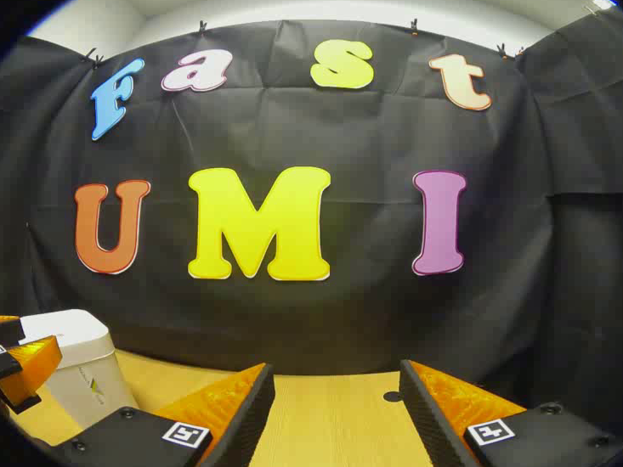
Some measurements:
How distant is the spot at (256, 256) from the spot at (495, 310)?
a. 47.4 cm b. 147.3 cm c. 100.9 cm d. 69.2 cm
d
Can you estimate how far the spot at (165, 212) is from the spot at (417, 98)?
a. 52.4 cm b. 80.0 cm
b
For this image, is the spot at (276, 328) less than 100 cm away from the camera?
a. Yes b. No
a
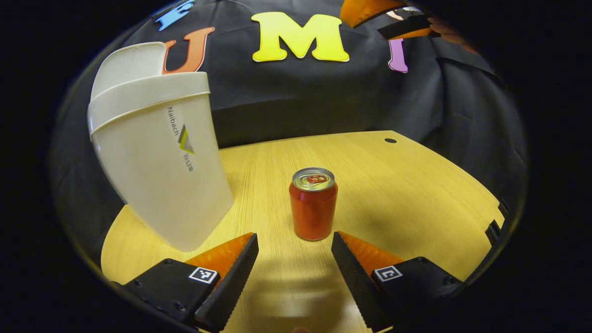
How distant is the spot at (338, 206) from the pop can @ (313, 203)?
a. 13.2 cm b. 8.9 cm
a
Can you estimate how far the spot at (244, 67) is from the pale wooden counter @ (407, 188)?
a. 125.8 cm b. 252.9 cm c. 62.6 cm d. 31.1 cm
c
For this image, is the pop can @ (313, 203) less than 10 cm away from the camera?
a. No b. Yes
a
